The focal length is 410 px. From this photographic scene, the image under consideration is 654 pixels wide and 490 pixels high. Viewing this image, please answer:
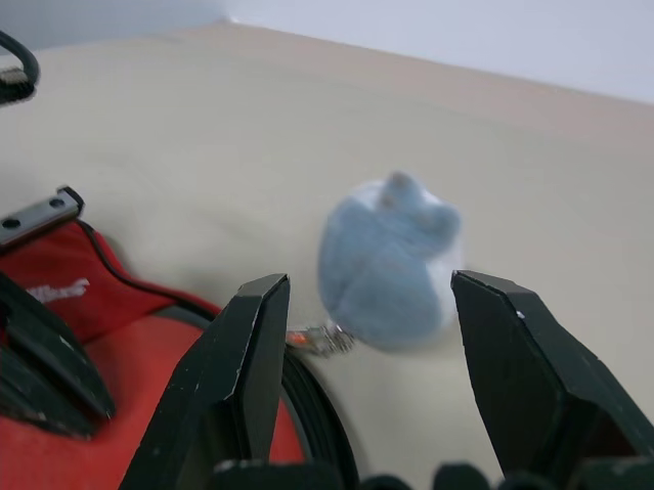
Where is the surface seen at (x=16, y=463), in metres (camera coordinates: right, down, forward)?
(-0.112, 0.079, 0.143)

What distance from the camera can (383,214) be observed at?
0.169 metres

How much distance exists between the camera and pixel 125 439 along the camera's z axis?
0.496 feet

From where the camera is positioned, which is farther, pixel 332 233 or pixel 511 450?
pixel 332 233

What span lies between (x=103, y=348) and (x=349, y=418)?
0.382 ft

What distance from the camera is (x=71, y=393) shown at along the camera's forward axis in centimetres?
14.9

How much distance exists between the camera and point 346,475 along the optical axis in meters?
0.149

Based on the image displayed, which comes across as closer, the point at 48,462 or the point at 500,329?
the point at 500,329

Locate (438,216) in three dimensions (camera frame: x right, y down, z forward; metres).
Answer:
(0.045, -0.012, 0.165)

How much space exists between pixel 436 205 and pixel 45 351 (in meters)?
0.160

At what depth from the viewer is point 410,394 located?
0.186 metres

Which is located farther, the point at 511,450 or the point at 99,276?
the point at 99,276

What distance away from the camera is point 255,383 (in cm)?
6.9

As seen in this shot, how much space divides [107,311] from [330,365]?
0.114 metres

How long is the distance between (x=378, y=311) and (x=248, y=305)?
0.104 m

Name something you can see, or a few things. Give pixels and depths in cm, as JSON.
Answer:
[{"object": "charm", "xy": [389, 263], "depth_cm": 17.1}]

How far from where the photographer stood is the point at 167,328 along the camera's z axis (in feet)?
0.634

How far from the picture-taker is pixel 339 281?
0.181 m
